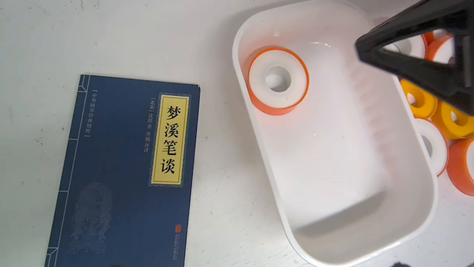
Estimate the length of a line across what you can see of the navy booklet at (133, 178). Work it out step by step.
Physical size ≈ 12.7 cm
Edge pixels: (62, 172), (191, 184)
Size in pixels = sqrt((191 - 62)^2 + (184 - 172)^2) = 130 px
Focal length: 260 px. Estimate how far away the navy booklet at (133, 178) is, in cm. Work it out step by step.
Depth = focal length * physical size / size in pixels = 260 * 12.7 / 130 = 25.4 cm
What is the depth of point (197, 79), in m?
0.313
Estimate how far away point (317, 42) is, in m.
0.341
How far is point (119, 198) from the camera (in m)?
0.265
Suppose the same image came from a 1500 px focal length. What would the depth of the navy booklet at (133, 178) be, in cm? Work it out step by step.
Depth = focal length * physical size / size in pixels = 1500 * 12.7 / 130 = 146.5 cm
